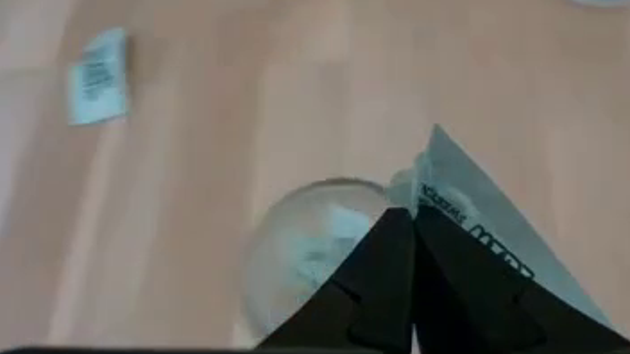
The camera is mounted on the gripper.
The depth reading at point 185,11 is 0.36 metres.
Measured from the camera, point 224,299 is 0.27 metres away.
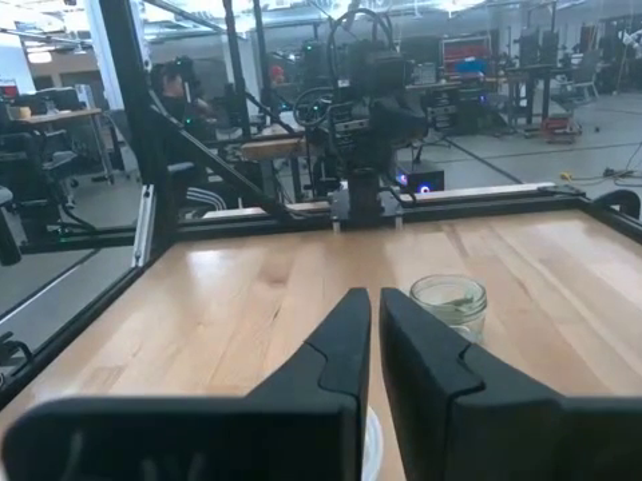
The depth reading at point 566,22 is 4.48 metres.
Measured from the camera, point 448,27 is 4.55 metres away.
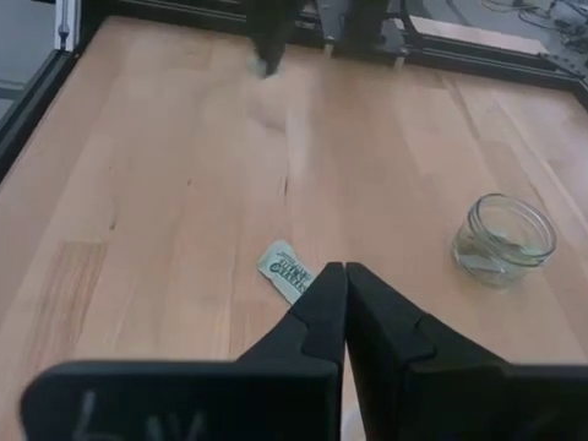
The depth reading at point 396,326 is 0.07 metres.
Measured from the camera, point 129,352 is 0.25 metres away.
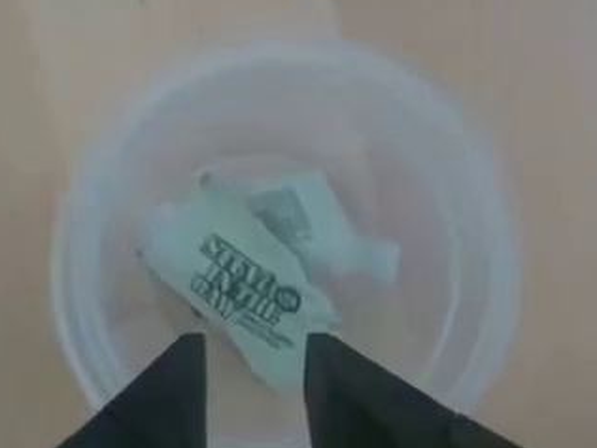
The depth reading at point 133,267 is 0.18 metres.
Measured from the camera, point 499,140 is 0.21 metres away.
